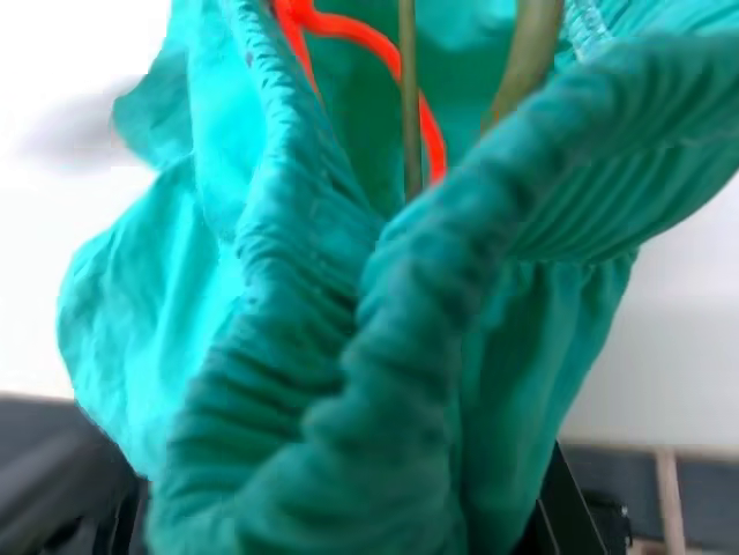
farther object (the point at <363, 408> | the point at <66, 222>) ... the point at <66, 222>
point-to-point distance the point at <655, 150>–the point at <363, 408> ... 64mm
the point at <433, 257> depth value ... 61mm
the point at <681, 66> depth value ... 72mm
